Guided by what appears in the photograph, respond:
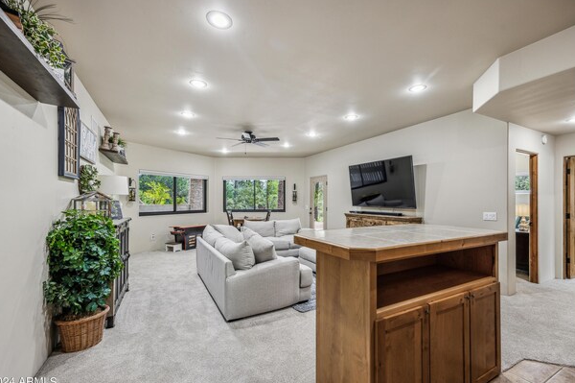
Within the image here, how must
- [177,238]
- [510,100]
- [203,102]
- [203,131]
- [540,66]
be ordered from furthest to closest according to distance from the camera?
[177,238] > [203,131] > [203,102] > [510,100] > [540,66]

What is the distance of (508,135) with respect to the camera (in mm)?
3477

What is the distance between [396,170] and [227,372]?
433 cm

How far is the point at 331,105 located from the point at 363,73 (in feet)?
3.30

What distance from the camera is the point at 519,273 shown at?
15.2ft

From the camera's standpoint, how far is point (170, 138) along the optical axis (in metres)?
5.99

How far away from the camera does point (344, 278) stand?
147cm

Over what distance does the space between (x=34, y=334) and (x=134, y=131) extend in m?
4.31

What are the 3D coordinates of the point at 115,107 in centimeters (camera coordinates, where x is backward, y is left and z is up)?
(-397, 257, 126)

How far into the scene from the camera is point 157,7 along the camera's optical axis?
1906 millimetres

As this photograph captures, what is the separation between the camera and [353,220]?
596cm

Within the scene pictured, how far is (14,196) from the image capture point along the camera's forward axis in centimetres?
175

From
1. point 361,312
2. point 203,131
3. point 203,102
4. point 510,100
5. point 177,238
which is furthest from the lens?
point 177,238

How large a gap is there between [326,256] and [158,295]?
9.91 ft

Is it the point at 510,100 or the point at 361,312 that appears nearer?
the point at 361,312

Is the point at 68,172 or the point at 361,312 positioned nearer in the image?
the point at 361,312

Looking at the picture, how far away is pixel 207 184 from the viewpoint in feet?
26.8

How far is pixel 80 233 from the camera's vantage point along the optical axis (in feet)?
7.36

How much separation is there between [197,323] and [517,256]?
18.7 ft

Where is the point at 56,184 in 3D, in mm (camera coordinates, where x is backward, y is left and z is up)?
(-2385, 2072, 58)

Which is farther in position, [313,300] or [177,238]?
[177,238]

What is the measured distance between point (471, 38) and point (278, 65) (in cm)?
175

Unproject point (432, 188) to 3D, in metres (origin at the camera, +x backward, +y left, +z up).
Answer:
(-4.49, -2.58, 0.05)
